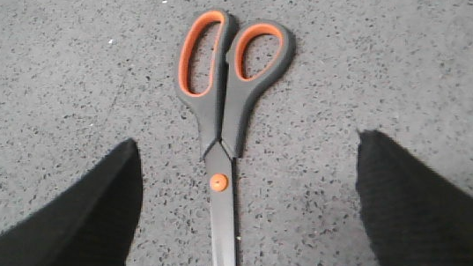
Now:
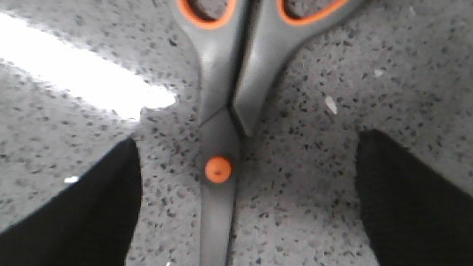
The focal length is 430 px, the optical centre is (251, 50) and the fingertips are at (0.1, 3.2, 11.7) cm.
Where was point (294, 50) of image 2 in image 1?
[254, 98]
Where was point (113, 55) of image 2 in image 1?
[149, 134]
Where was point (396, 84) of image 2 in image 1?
[325, 104]
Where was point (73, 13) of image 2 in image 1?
[126, 117]
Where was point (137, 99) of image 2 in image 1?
[165, 156]
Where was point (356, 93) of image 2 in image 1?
[301, 117]
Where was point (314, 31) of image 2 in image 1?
[262, 80]
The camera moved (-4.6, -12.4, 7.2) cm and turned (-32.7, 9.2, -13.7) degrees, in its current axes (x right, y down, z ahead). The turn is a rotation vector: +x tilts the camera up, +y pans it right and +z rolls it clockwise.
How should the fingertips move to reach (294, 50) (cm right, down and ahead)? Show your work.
In image 1: (254, 98)
Lens distortion: small
With the camera's turn undone = (254, 98) rotated by (32.7, -9.2, 13.7) degrees = (199, -172)
Shift in y = -172 - 50 = -222 px
Pixels from centre = -172 - 50 = -222 px
Depth = (focal length * move down - pixels from centre * move ahead) / shift = (430 * (-12.4) - (-222) * 7.2) / (-222) = (-5332 - (-1598.4)) / (-222) = -3733.6 / (-222) = 16.8 cm
Right of the camera = (x - centre x) * depth / focal length = (294 - 251) * 16.8 / 430 = 1.7 cm
Down from the camera = (y - centre y) * depth / focal length = (50 - 50) * 16.8 / 430 = 0.0 cm
Offset = (right, down, depth) - fingertips = (1.7, 0.0, 16.8) - (0.1, 3.2, 11.7) = (1.6, -3.2, 5.1) cm
If I closed now, would that point be between the fingertips? no
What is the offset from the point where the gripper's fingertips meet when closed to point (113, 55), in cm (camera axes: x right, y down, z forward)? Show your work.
In image 1: (149, 134)
Lens distortion: small
With the camera's turn undone = (149, 134) rotated by (32.7, -9.2, 13.7) degrees = (73, -162)
Shift in y = -162 - 55 = -217 px
Pixels from centre = -162 - 50 = -212 px
Depth = (focal length * move down - pixels from centre * move ahead) / shift = (430 * (-12.4) - (-212) * 7.2) / (-217) = (-5332 - (-1526.4)) / (-217) = -3805.6 / (-217) = 17.5 cm
Right of the camera = (x - centre x) * depth / focal length = (113 - 251) * 17.5 / 430 = -5.6 cm
Down from the camera = (y - centre y) * depth / focal length = (55 - 50) * 17.5 / 430 = 0.2 cm
Offset = (right, down, depth) - fingertips = (-5.6, 0.2, 17.5) - (0.1, 3.2, 11.7) = (-5.7, -3.0, 5.8) cm
If I closed now, would that point be between the fingertips? no
